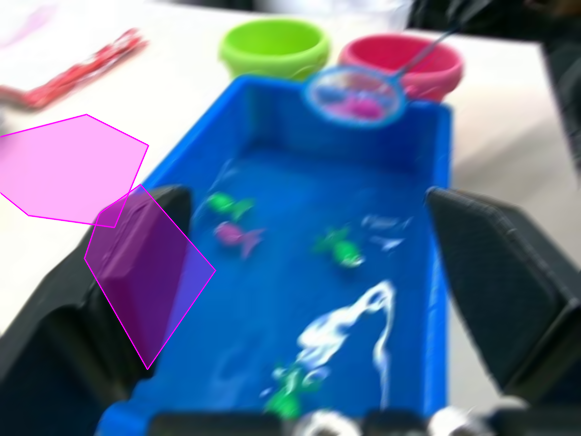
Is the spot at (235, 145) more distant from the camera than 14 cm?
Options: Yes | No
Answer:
Yes
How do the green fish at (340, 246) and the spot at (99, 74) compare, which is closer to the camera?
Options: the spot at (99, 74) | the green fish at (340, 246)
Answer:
the green fish at (340, 246)
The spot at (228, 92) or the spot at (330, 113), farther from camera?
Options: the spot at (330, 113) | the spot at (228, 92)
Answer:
the spot at (228, 92)
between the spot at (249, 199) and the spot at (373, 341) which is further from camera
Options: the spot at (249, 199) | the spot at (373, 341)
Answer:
the spot at (249, 199)
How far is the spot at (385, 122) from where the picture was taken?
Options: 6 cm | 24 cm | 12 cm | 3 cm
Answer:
24 cm
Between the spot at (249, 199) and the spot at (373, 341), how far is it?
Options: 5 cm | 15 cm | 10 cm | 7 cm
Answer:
15 cm
